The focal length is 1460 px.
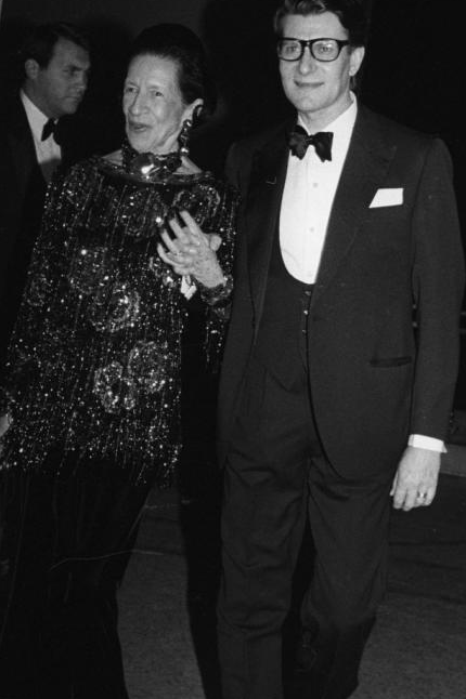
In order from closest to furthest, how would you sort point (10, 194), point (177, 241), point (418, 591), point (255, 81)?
1. point (177, 241)
2. point (10, 194)
3. point (418, 591)
4. point (255, 81)

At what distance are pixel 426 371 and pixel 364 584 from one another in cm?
50

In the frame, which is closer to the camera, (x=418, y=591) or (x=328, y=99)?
(x=328, y=99)

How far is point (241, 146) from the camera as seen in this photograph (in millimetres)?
3248

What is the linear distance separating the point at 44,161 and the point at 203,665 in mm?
1513

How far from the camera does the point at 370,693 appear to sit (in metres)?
4.16

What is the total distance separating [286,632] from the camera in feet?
14.7

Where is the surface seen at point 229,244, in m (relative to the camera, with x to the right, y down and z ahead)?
(-0.01, -0.22, 2.99)

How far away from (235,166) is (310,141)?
9.8 inches

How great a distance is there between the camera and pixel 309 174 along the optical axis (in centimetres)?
306

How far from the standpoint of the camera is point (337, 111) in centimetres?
304

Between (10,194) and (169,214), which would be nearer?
(169,214)

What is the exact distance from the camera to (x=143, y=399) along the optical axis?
290cm

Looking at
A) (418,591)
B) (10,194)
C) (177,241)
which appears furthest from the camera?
(418,591)

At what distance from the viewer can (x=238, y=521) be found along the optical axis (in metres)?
3.08

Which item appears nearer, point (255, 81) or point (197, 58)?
point (197, 58)

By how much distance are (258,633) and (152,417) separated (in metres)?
0.52

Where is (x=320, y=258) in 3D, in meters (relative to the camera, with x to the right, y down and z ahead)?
(0.18, -0.19, 3.00)

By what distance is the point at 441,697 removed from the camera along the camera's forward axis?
4.17 m

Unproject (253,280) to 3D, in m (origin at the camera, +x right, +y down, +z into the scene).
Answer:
(0.04, -0.14, 3.03)

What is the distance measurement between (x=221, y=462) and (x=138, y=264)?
1.63 ft

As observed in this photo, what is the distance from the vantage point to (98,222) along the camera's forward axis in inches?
114

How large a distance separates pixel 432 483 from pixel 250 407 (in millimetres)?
419
